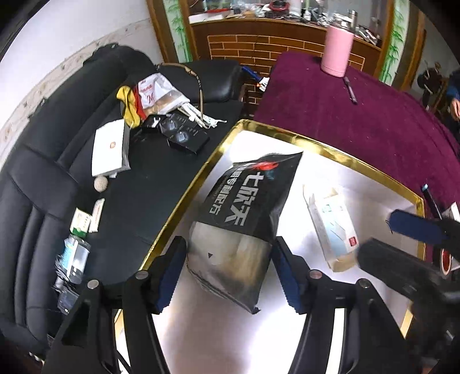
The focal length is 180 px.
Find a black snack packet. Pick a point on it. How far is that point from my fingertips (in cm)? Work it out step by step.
Where the fingertips would meet: at (228, 239), depth ≈ 13.1 cm
Black snack packet: at (235, 225), depth ≈ 10.6 cm
Forward = object depth - fingertip depth = 10.6 - 13.1 = -2.5 cm
Right of the fingertips ≈ 0.4 cm
Down from the fingertips ≈ -1.5 cm
Distance = sqrt(forward^2 + right^2 + down^2) = sqrt((-2.5)^2 + 0.4^2 + (-1.5)^2) = 2.9 cm
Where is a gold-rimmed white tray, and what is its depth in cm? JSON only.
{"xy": [205, 333], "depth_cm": 11.6}
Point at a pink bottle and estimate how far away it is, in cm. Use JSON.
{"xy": [331, 61], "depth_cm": 29.4}
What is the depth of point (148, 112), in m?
0.766
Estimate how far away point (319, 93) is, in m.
0.285
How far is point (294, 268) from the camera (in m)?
0.081
